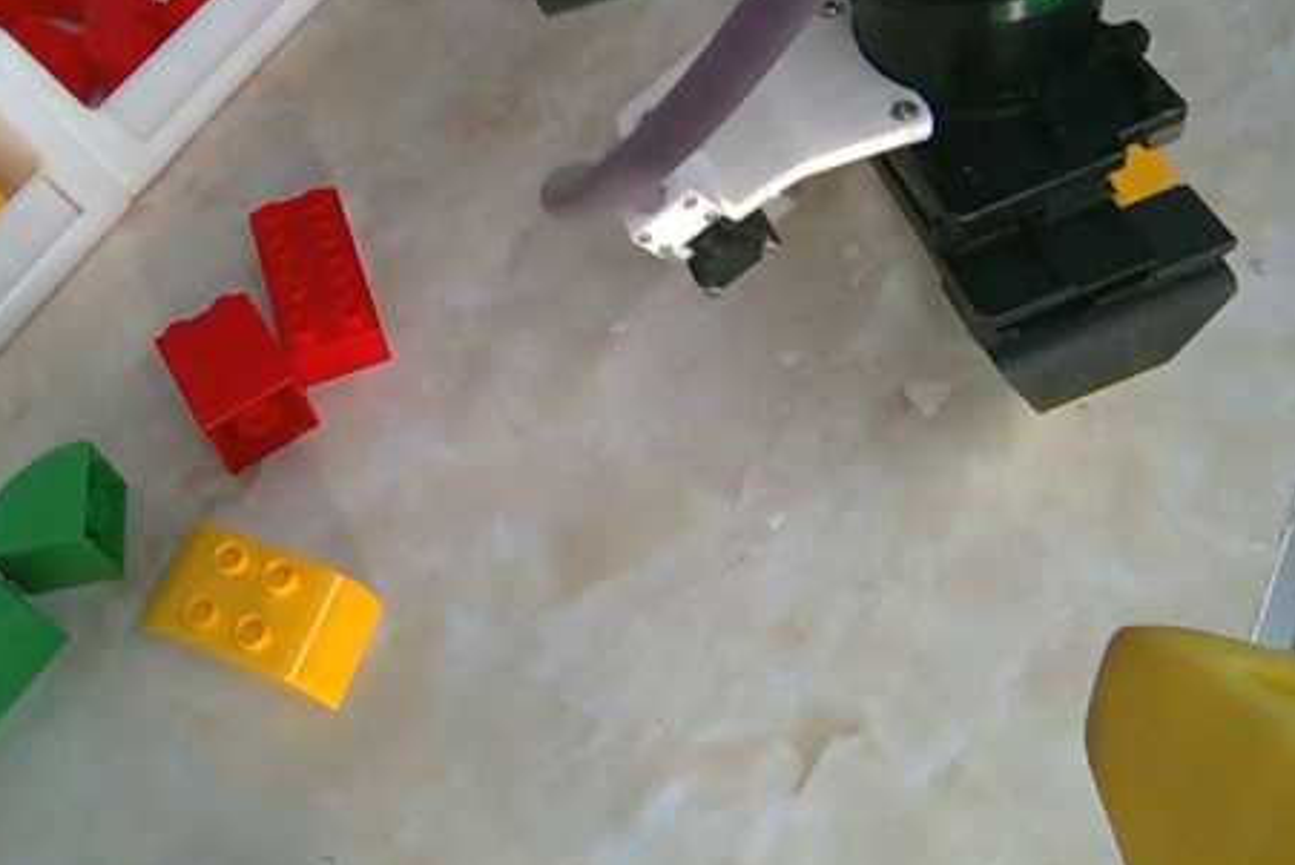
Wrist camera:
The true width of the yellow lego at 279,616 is 3.0cm.
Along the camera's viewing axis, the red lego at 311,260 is 37.2cm out.
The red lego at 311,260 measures 3.0cm across.
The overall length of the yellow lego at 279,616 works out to 5.9cm.
